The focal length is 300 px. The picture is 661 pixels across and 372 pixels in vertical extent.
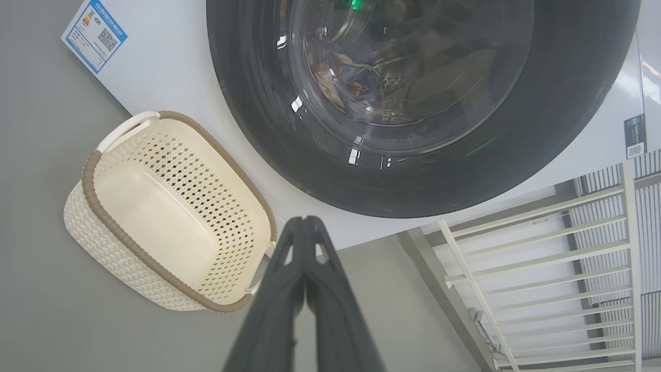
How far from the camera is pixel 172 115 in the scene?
0.428 metres

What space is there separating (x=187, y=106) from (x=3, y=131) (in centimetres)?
23.4

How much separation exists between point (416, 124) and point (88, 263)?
0.501 metres

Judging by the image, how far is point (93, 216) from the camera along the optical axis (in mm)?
322

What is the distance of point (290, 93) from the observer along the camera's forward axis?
0.416 metres

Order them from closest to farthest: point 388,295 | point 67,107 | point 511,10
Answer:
point 511,10 → point 67,107 → point 388,295

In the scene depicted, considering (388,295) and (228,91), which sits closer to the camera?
(228,91)

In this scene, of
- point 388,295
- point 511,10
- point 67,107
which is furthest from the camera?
point 388,295

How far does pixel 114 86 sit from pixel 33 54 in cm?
11.6

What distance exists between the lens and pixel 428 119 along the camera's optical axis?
0.441 m

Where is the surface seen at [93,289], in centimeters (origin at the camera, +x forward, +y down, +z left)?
(37.2, 13.7, 31.3)

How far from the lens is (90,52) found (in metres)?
0.430

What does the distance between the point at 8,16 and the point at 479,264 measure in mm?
2047

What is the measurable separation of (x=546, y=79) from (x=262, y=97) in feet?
1.143

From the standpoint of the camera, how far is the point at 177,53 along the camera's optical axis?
411mm

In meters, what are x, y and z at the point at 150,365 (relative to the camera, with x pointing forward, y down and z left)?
(0.398, 0.249, 0.249)

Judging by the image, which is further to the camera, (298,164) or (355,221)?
(355,221)

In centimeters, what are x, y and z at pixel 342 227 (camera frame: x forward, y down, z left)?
(57.0, 8.0, -2.4)

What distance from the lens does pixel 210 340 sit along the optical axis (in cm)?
48.9

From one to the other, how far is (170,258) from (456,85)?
51.9cm

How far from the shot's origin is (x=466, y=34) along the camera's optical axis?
0.373m

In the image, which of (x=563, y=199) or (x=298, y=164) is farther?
(x=563, y=199)

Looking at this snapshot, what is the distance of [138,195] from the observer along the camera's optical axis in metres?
0.477
